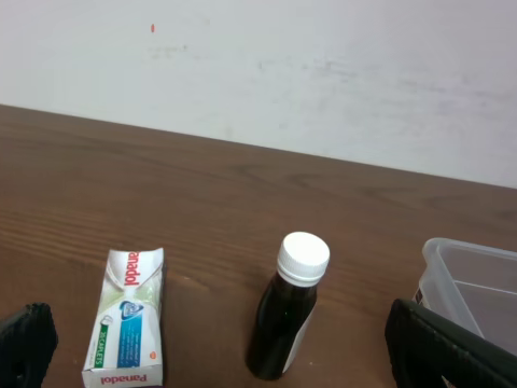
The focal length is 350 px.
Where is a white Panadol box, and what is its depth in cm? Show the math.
Position in the image: (125, 349)
Endpoints: (96, 317), (160, 318)
Size in pixels = sqrt((160 - 96)**2 + (318 - 317)**2) = 64 px
Actual size ~ 4.6 cm
Distance from the camera = focal length * actual size / size in pixels = 350 * 4.6 / 64 = 25.2 cm
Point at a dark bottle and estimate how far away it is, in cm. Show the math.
Position in the image: (288, 302)
Endpoints: (262, 297), (310, 315)
Size in pixels = sqrt((310 - 262)**2 + (315 - 297)**2) = 51 px
Actual size ~ 3.2 cm
Distance from the camera = focal length * actual size / size in pixels = 350 * 3.2 / 51 = 22.0 cm
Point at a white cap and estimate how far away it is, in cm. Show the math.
Position in the image: (304, 251)
Endpoints: (294, 285), (311, 234)
Size in pixels = sqrt((311 - 294)**2 + (285 - 234)**2) = 54 px
Actual size ~ 3.5 cm
Distance from the camera = focal length * actual size / size in pixels = 350 * 3.5 / 54 = 22.7 cm
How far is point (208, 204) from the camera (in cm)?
45.5
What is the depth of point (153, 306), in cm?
26.3
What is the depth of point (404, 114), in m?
0.562
